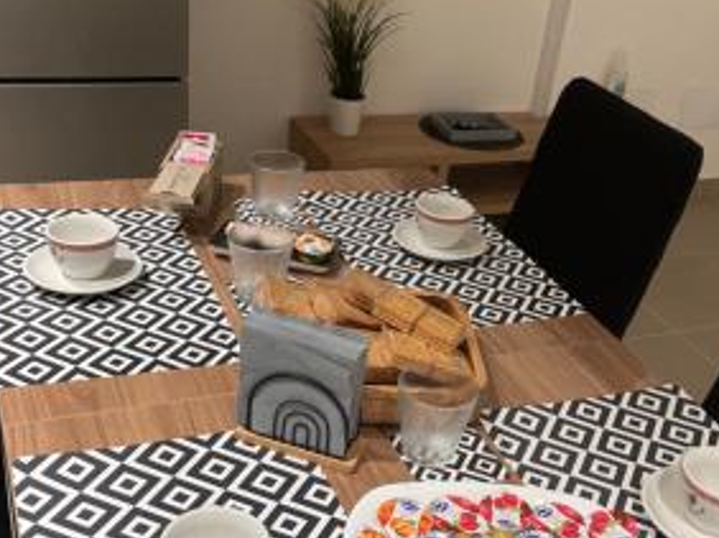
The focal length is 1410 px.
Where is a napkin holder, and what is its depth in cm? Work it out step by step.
Position in the image: (302, 388)
Endpoints: (263, 309), (348, 470)
Span in the image = √((348 - 263)² + (470 - 309)²) = 182 px
Actual span ≈ 16.8 cm
Distance from the camera = focal length × actual span / span in the image = 1410 × 16.8 / 182 = 130.2 cm
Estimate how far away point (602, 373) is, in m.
1.547
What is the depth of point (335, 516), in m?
1.263
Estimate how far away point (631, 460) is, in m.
1.400
